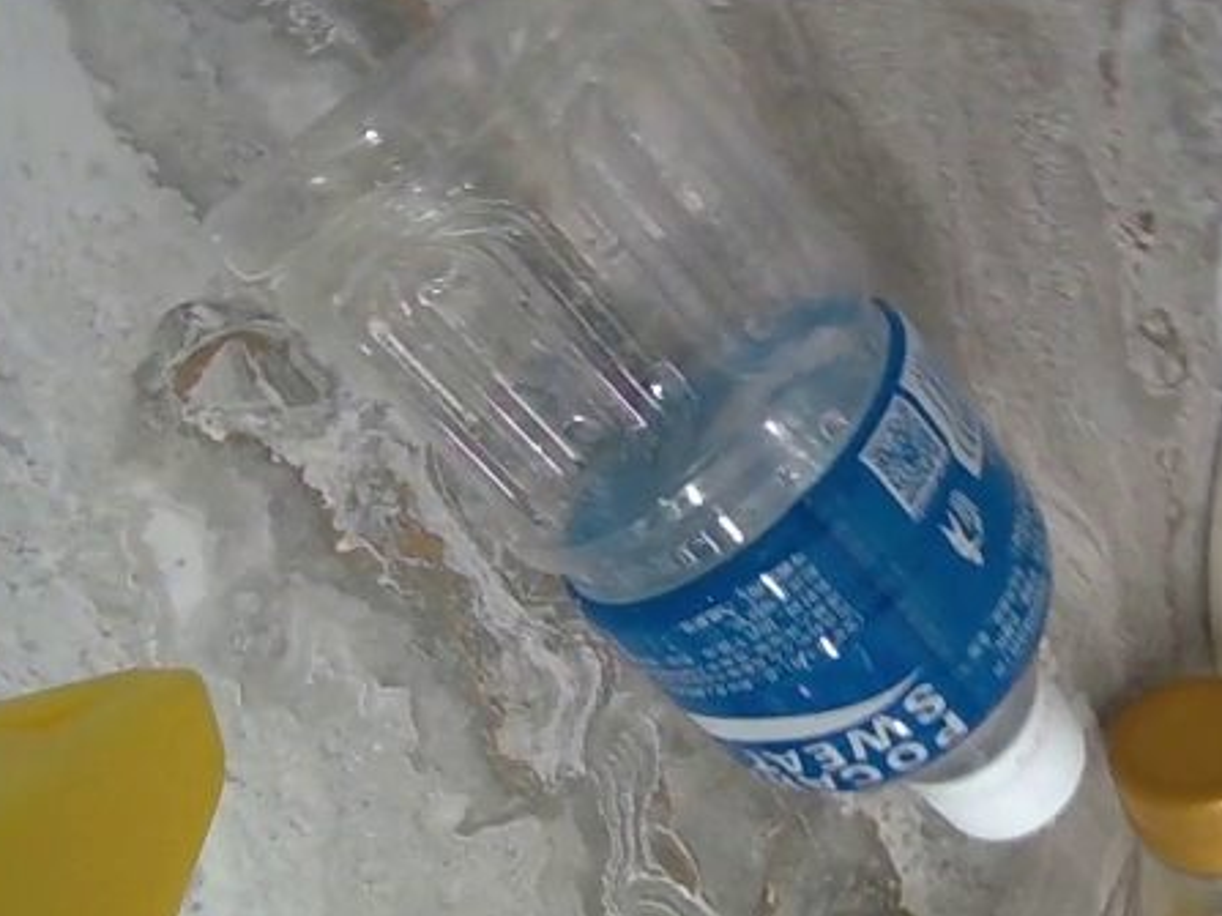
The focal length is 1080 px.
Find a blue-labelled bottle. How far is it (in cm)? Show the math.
Position in the image: (575, 269)
Edges: (401, 58), (1033, 830)
Apparent span = √((1033 − 401)² + (830 − 58)²) = 998 px
True span ≈ 16.4 cm
Distance from the camera = focal length × true span / apparent span = 1080 × 16.4 / 998 = 17.7 cm
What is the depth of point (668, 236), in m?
0.189
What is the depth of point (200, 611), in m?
0.163
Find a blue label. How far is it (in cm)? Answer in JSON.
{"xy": [859, 638], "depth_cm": 14.1}
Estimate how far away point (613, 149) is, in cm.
18.3
